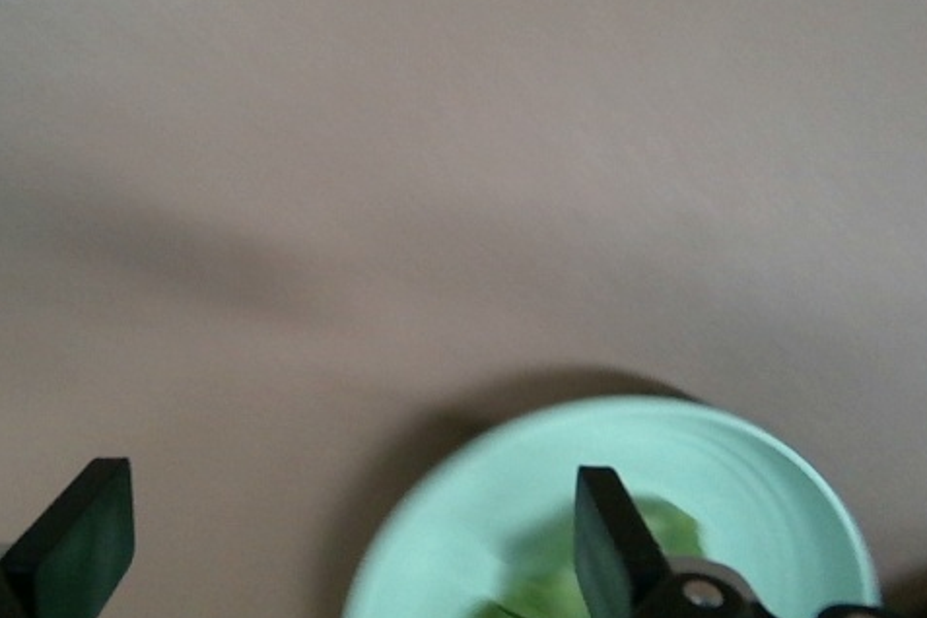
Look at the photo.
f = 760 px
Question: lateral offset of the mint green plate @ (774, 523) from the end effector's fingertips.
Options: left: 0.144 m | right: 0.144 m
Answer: right: 0.144 m

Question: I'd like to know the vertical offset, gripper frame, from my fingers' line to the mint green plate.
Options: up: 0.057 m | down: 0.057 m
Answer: down: 0.057 m

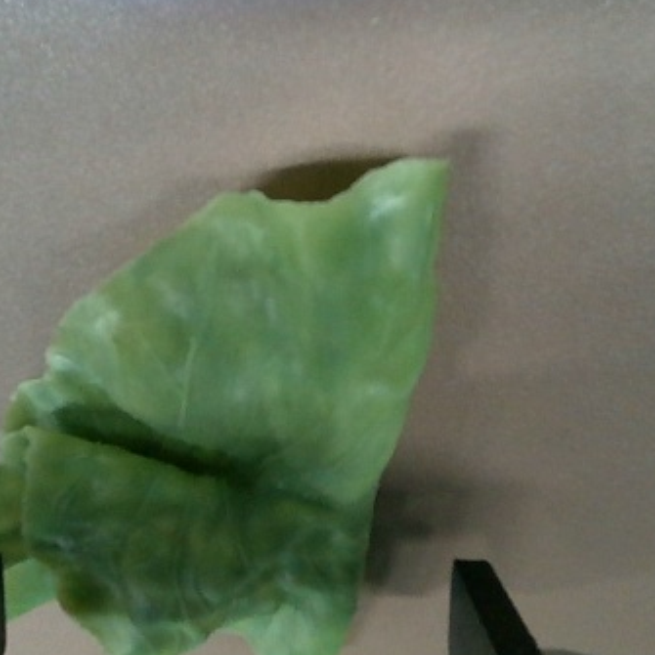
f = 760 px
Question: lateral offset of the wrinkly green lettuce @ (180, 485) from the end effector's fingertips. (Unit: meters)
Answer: left: 0.007 m

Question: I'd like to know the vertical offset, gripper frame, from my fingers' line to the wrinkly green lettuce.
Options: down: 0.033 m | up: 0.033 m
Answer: up: 0.033 m

